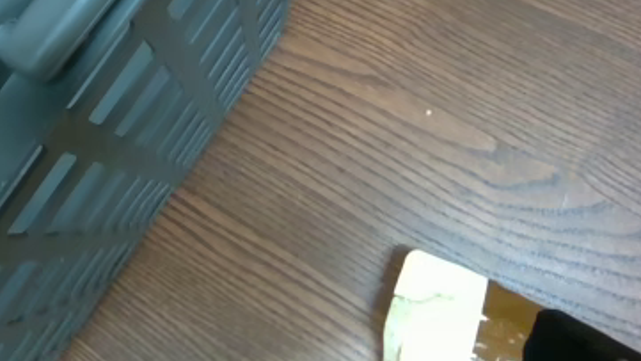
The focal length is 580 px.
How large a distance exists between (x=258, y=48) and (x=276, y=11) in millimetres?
28

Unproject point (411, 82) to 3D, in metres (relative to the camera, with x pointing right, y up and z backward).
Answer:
(0.056, 0.062, -0.368)

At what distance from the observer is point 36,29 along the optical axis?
0.102 metres

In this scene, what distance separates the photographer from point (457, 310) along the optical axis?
0.319 meters

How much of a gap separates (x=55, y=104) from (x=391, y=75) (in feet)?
0.916

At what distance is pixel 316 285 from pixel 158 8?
0.241 meters

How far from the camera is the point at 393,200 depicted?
0.360 meters

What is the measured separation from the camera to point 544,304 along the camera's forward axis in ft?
1.161

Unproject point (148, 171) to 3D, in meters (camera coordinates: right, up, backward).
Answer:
(-0.073, 0.004, -0.240)

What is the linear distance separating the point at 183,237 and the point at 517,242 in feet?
0.651

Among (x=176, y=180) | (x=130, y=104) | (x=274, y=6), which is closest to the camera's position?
(x=130, y=104)

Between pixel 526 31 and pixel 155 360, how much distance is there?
305 mm

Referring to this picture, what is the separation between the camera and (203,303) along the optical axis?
0.352m

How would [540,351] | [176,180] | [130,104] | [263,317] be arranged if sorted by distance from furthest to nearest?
[263,317] > [176,180] > [130,104] > [540,351]

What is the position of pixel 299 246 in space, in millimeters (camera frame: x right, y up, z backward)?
(-14, -39, -356)

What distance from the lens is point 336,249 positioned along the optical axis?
1.168ft

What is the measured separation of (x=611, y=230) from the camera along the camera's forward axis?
14.13 inches

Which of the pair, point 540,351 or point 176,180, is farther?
point 176,180

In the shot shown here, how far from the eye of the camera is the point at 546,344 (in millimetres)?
97

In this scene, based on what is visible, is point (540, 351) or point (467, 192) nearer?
point (540, 351)

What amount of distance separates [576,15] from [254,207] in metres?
0.233

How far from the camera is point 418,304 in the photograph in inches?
12.64

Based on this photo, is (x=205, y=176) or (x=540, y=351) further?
(x=205, y=176)
